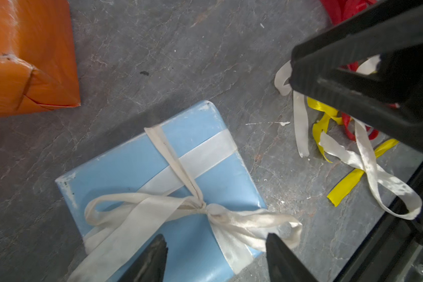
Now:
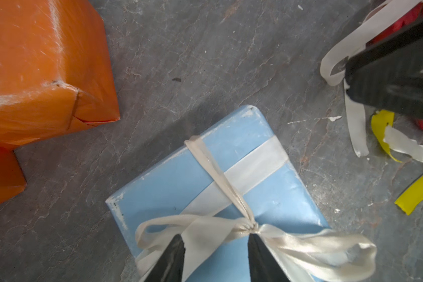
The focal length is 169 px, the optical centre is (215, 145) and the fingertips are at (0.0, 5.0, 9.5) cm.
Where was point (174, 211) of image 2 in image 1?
[128, 191]
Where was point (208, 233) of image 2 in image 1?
[157, 209]
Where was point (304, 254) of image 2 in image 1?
[243, 229]
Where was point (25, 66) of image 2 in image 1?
out of view
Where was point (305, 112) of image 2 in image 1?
[261, 116]
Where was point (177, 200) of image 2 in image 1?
[132, 181]
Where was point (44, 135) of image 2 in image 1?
out of view
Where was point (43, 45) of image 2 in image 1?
out of view
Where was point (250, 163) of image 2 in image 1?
[203, 151]
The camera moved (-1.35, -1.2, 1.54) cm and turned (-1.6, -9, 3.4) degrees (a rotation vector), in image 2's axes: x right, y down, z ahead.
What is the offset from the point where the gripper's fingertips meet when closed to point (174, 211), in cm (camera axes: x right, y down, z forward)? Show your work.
Same point in image 1: (128, 191)
Lens distortion: small
Corrected for the turn = (128, 191) rotated by (1.6, 9, -3.4) degrees = (162, 187)
Disparity in y = 187 - 211 = -24 px
Pixels from centre = 187 - 145 = 42 px
Depth = (focal length × move down - pixels from centre × move ahead) / disparity = (169 × (-1.2) - 42 × 1.54) / (-24) = (-202.8 - 64.68) / (-24) = -267.48 / (-24) = 11.1 cm
Right of the camera ≈ -2.7 cm
Down from the camera ≈ 4.1 cm
Offset = (right, down, depth) - fingertips = (-2.7, 4.1, 11.1) - (0.0, 5.0, 9.5) = (-2.7, -0.9, 1.6) cm
Is that point where the fingertips would close? no
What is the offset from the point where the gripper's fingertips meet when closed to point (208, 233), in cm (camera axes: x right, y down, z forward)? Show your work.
Same point in image 1: (157, 209)
Lens distortion: small
Corrected for the turn = (157, 209) rotated by (1.6, 9, -3.4) degrees = (189, 204)
Disparity in y = 204 - 233 = -29 px
Pixels from centre = 204 - 145 = 59 px
Depth = (focal length × move down - pixels from centre × move ahead) / disparity = (169 × (-1.2) - 59 × 1.54) / (-29) = (-202.8 - 90.86) / (-29) = -293.66 / (-29) = 10.1 cm
Right of the camera ≈ -0.4 cm
Down from the camera ≈ 4.9 cm
Offset = (right, down, depth) - fingertips = (-0.4, 4.9, 10.1) - (0.0, 5.0, 9.5) = (-0.4, -0.1, 0.6) cm
Is that point where the fingertips would close? maybe
